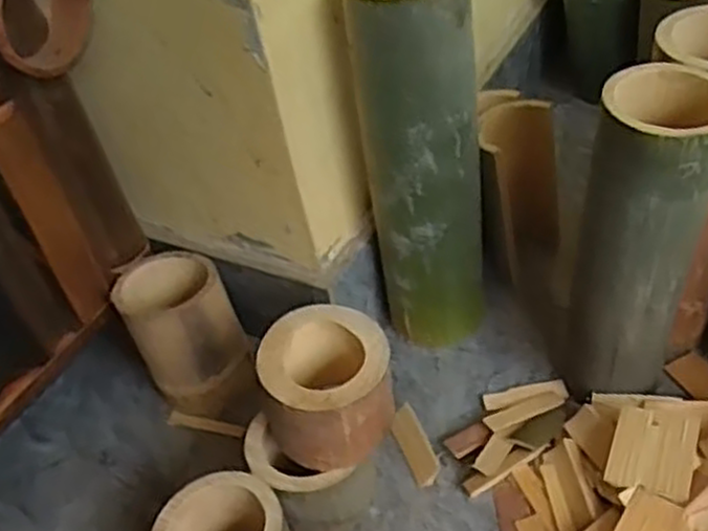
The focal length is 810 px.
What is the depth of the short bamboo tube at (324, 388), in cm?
58.4
